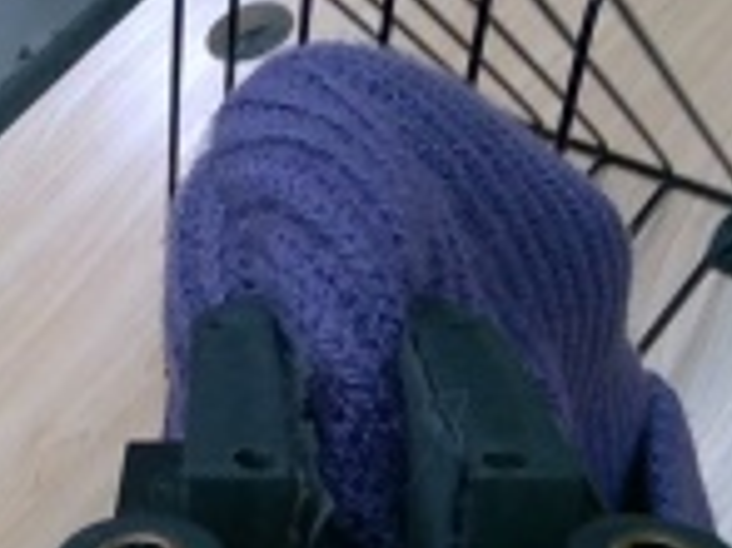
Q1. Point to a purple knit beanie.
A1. (415, 226)

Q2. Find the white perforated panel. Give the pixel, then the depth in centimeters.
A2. The camera can't see the white perforated panel from here.

